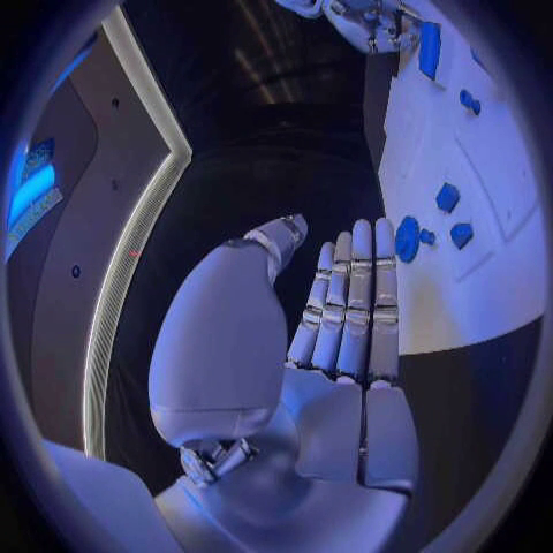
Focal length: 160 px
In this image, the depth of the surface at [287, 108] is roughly 90.3 cm.
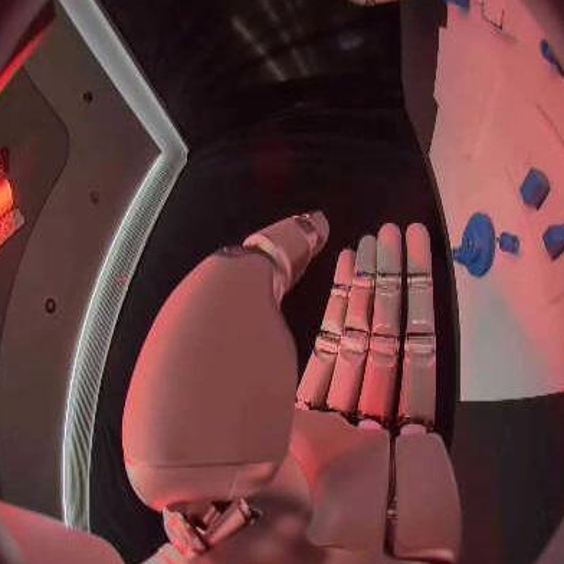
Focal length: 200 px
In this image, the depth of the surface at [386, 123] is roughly 83.3 cm.
